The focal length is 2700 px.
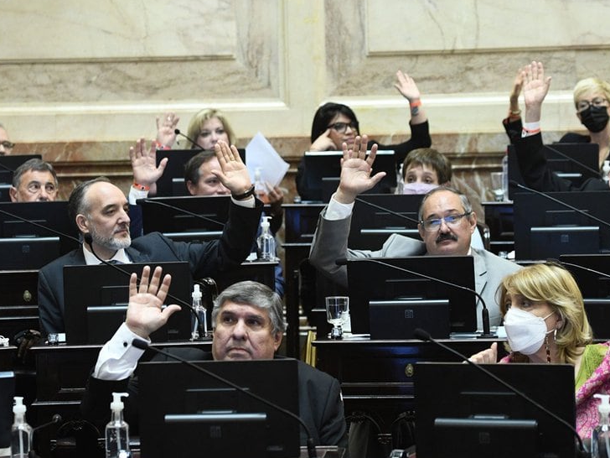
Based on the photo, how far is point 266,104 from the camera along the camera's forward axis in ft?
58.3

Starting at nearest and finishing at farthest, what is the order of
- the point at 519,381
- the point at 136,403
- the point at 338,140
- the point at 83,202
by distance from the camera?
1. the point at 519,381
2. the point at 136,403
3. the point at 83,202
4. the point at 338,140

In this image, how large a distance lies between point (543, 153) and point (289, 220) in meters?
1.37

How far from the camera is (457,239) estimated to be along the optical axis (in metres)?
11.1

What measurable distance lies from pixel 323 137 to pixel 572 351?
7.42 metres

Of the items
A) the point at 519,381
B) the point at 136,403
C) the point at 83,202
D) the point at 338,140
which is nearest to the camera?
the point at 519,381

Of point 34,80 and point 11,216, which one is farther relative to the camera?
point 34,80

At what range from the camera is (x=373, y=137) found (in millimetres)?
17347

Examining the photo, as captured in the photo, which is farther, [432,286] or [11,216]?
[11,216]

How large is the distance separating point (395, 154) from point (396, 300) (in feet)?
15.3

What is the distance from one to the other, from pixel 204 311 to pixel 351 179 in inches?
32.2

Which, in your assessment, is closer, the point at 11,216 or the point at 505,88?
the point at 11,216

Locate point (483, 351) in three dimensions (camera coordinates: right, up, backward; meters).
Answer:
(0.61, -0.42, -9.27)

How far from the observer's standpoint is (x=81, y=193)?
39.3 feet

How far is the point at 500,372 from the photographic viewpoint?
7.27 metres

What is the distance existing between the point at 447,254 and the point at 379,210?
1467mm

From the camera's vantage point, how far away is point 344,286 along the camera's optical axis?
11.7 m

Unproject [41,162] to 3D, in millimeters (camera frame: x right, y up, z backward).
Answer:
(-1401, 354, -14321)

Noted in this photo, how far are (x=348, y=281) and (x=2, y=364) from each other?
4.83 feet

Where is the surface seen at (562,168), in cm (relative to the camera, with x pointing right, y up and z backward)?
(141, 33, -1477)

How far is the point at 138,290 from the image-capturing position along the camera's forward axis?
9355mm

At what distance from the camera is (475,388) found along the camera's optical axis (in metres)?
7.29

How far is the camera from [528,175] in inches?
549
